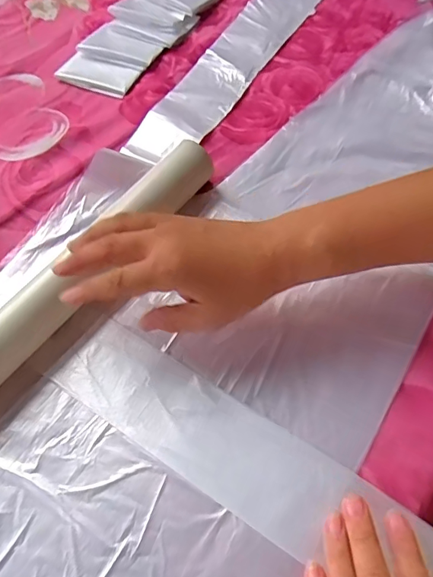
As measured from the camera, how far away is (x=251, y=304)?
283 mm

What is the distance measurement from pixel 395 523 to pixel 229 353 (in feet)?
0.48

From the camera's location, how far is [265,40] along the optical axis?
491mm

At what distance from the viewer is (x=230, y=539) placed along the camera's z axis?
0.880ft

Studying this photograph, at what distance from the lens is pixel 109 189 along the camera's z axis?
1.292 ft

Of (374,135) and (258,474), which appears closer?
(258,474)

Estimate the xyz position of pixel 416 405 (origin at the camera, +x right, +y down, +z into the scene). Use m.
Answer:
(0.133, 0.079, 0.307)

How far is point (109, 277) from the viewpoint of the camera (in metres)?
0.28

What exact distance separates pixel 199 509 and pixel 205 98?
371 millimetres

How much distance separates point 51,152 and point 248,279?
0.26m

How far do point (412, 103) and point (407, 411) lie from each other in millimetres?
291

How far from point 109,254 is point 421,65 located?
373mm

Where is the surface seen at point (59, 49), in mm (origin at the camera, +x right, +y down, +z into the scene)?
(-172, -259, 497)

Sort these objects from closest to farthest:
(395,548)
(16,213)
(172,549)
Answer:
(395,548) → (172,549) → (16,213)

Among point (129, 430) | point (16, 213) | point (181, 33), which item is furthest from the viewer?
point (181, 33)

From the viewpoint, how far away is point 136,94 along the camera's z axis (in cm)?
45.5

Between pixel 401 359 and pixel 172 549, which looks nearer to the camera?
pixel 172 549

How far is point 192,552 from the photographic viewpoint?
265mm

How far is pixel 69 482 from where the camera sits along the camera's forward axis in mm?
284

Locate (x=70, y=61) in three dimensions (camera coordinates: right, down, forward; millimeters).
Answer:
(-153, -236, 477)

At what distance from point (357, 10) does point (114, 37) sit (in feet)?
0.86

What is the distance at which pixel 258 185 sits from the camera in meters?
0.40

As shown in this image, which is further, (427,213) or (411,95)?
(411,95)
